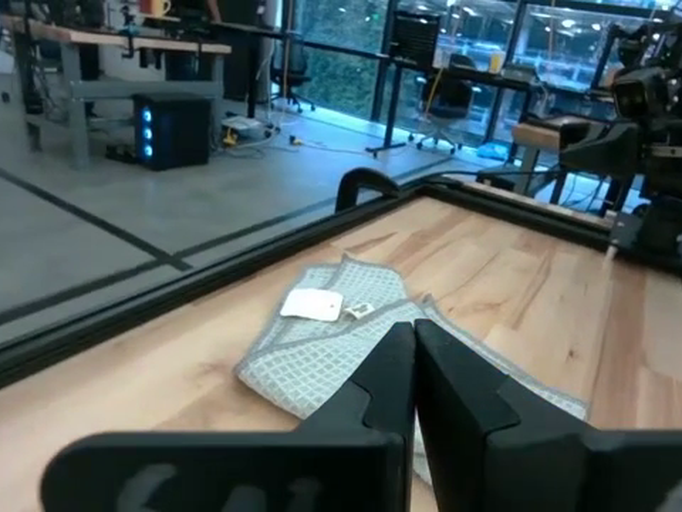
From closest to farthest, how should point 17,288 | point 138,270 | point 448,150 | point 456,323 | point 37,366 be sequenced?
point 37,366 < point 456,323 < point 17,288 < point 138,270 < point 448,150

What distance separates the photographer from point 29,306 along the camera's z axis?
1.814m

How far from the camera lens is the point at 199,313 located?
0.399 metres

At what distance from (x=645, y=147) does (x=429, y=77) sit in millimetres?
4757

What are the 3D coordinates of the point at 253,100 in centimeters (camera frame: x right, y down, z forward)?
(-95.9, -172.4, 517.4)

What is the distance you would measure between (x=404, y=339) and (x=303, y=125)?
19.069ft

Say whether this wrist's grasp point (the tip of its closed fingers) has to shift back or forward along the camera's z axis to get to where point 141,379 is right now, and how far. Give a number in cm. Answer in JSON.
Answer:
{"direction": "forward", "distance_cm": 21.3}

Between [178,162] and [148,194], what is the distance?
0.703 meters

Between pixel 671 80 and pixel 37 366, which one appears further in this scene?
pixel 671 80

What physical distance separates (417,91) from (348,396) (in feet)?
18.081

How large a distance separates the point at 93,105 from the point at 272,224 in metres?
2.118

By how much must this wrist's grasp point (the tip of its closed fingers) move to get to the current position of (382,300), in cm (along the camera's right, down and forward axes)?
(2.3, 2.2, 32.2)

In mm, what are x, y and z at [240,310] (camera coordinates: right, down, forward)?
(-88, 48, 412)

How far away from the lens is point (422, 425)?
0.092m

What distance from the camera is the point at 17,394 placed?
296mm

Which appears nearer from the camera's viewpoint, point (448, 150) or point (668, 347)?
point (668, 347)

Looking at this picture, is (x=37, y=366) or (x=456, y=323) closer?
(x=37, y=366)

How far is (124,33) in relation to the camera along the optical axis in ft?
10.652

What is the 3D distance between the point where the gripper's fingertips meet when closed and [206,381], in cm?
25.2

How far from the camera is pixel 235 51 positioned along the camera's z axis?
481.2 centimetres

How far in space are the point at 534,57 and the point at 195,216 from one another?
356.5 centimetres

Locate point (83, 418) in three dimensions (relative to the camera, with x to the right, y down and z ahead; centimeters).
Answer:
(-15.5, 9.8, 28.4)

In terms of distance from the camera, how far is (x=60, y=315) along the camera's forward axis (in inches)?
70.66

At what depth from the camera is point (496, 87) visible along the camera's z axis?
4.505 metres

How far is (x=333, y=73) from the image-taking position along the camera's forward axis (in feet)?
18.201

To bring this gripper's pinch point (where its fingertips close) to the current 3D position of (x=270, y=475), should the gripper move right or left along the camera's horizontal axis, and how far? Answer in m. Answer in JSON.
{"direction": "left", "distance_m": 0.022}

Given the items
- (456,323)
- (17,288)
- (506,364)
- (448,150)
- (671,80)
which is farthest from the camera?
(448,150)
